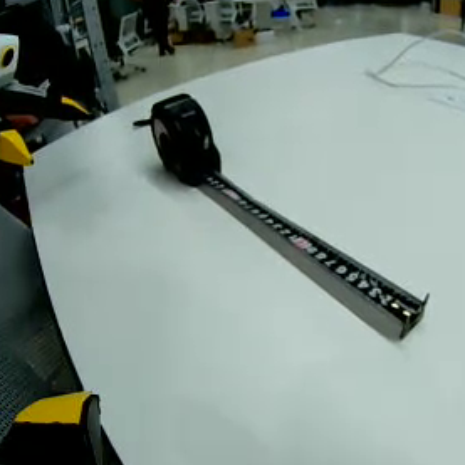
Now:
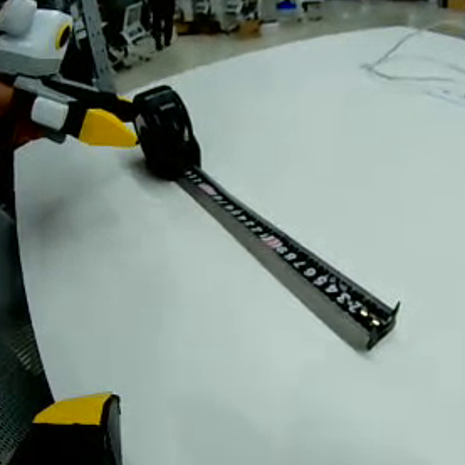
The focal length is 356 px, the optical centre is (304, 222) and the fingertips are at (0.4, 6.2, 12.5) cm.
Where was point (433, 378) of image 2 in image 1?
[460, 365]
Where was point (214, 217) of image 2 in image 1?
[239, 220]
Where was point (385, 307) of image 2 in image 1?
[414, 299]
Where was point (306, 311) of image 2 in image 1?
[338, 305]
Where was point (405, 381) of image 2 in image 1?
[435, 368]
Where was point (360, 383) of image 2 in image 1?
[385, 375]
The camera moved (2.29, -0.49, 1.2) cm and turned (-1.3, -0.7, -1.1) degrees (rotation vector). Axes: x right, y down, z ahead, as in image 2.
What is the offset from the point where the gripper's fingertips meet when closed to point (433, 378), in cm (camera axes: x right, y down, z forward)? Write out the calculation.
Same point in image 1: (460, 365)
Lens distortion: too large to triangulate
Depth ≈ 17.4 cm
Right of the camera ≈ 7.1 cm
Down from the camera ≈ 8.6 cm
From the fingertips = (right, down, depth) − fingertips = (7.1, 8.6, 17.4) − (0.4, 6.2, 12.5) = (6.7, 2.4, 4.9) cm
If I closed now, would that point be between the fingertips? no
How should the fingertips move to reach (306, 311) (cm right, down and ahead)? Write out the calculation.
Same point in image 1: (338, 305)
Lens distortion: small
Without the rotation = (338, 305) rotated by (1.3, 0.7, 1.1) degrees = (341, 297)
Disparity in x = 341 − 306 = 35 px
Pixels from centre = 341 − 304 = 37 px
Depth = (focal length × move right − pixels from centre × move ahead) ÷ disparity = (356 × 2.29 − 37 × 1.2) ÷ 35 = (815.24 − 44.4) ÷ 35 = 770.84 ÷ 35 = 22.0 cm
Right of the camera = (x − centre x) × depth ÷ focal length = (306 − 304) × 22.0 ÷ 356 = 0.1 cm
Down from the camera = (y − centre y) × depth ÷ focal length = (311 − 222) × 22.0 ÷ 356 = 5.5 cm
From the fingertips = (right, down, depth) − fingertips = (0.1, 5.5, 22.0) − (0.4, 6.2, 12.5) = (-0.3, -0.7, 9.5) cm
If I closed now, would that point be between the fingertips? no
